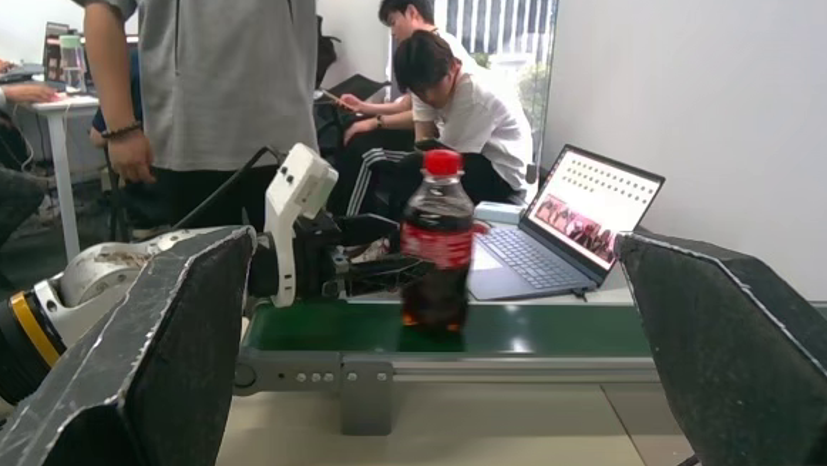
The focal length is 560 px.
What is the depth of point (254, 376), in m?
0.408
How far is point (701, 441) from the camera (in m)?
0.079
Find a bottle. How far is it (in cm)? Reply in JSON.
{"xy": [436, 233], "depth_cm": 44.1}
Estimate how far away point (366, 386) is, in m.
0.421
